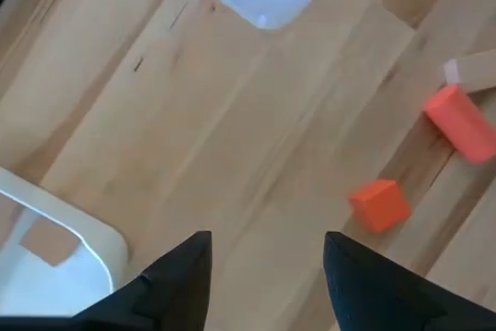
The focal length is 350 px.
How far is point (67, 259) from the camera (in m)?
0.278
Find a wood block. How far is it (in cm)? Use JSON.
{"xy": [488, 68], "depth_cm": 28.0}
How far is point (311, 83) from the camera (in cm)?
28.3
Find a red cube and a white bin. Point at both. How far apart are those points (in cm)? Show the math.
Red cube: pixel (377, 203), depth ≈ 26.7 cm
White bin: pixel (19, 274), depth ≈ 27.6 cm
Offset across the image ≈ 28.6 cm
Depth offset = 27.6 − 26.7 = 0.9 cm
Distance = √(offset across the image² + depth offset²) = √(28.6² + 0.9²) = 28.6 cm
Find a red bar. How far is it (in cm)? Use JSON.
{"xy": [462, 123], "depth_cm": 27.2}
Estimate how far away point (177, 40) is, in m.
0.273
